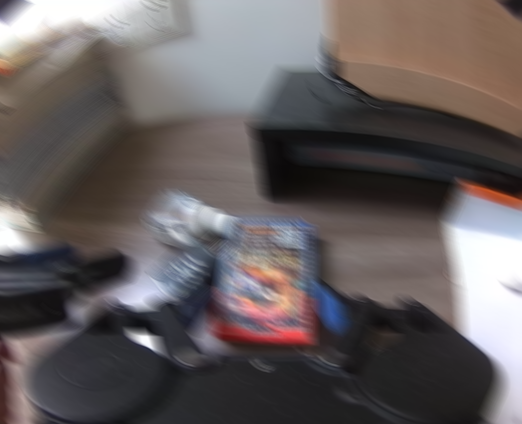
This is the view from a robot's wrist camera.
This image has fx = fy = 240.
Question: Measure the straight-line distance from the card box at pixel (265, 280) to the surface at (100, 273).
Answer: 0.100 meters

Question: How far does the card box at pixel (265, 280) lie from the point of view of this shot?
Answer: 0.149 meters

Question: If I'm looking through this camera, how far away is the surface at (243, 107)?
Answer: 0.365 meters

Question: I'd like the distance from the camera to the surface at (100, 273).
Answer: 0.114 meters

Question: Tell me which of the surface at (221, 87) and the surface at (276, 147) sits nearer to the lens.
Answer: the surface at (276, 147)

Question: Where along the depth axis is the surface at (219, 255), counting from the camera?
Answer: 0.173 meters

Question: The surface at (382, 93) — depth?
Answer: 0.169 meters

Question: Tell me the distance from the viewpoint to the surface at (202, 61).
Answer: 0.311 meters

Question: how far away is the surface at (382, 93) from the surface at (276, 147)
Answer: 0.108 meters

